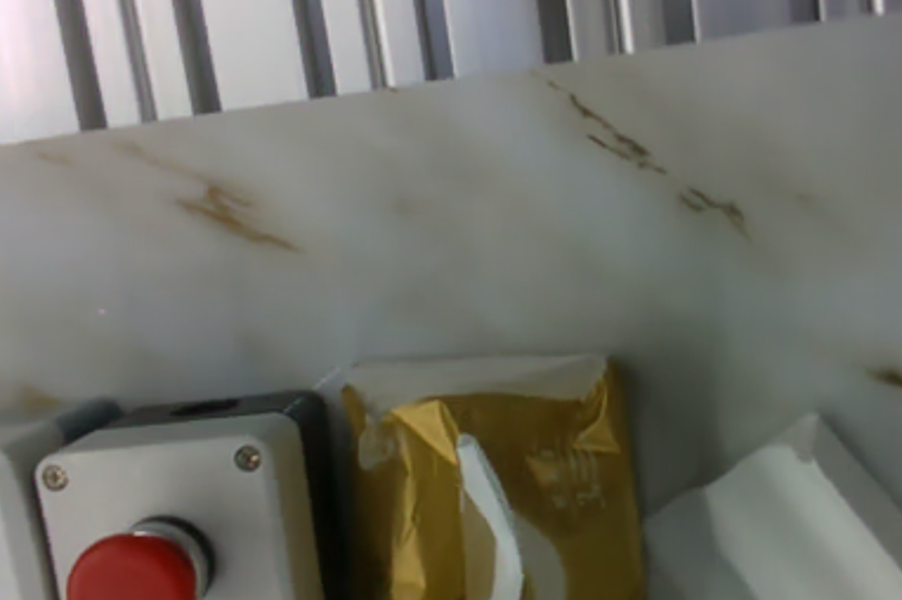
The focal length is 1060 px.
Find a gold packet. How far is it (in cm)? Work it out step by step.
Position in the image: (534, 407)
Opposite edges: (355, 523), (636, 510)
Apparent size = sqrt((636 - 355)^2 + (523 - 510)^2) = 281 px
Real size: about 8.1 cm
Depth = focal length * real size / apparent size = 1060 * 8.1 / 281 = 30.6 cm
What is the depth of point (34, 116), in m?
0.350
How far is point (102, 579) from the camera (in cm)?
27.0
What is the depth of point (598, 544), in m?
0.295
